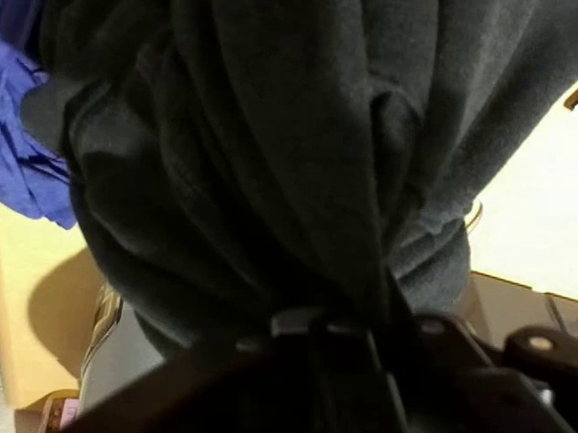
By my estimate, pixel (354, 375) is 0.105 m from the camera.
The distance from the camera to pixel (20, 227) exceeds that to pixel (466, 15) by 0.513 m.
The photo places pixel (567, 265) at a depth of 0.735 m.
